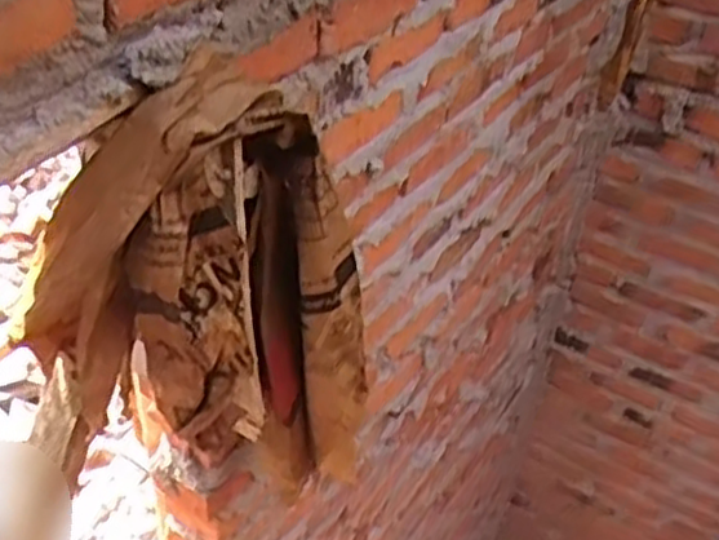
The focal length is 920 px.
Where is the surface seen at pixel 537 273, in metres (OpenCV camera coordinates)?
(0.316, 0.006, 1.633)

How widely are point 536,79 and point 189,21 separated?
760 millimetres

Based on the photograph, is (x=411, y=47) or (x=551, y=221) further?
(x=551, y=221)

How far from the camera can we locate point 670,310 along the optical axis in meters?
1.689

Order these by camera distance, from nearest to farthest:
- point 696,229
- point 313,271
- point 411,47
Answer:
point 313,271 < point 411,47 < point 696,229

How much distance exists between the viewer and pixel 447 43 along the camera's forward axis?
95.1 cm

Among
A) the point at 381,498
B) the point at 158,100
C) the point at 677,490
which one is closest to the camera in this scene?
the point at 158,100

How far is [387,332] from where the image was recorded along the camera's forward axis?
114.0cm

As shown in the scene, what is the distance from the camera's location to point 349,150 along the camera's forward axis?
2.791ft

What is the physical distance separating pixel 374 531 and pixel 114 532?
1.342 meters

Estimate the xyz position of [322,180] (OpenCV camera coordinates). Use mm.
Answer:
(-26, -62, 631)

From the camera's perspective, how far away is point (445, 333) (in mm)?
1311

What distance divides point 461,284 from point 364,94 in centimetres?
52.6

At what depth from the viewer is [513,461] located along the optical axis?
207.2 cm

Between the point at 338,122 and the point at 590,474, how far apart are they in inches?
56.54

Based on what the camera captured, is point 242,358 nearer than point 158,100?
No

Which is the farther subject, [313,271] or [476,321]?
[476,321]

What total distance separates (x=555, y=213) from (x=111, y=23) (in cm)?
115.4

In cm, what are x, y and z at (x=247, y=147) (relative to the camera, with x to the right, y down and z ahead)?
(-7.6, -8.3, 62.3)

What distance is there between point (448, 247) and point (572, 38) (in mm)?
375

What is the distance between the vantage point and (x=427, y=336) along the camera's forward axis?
1247 millimetres

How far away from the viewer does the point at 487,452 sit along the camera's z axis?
6.032 feet

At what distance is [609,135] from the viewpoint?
1.569 metres
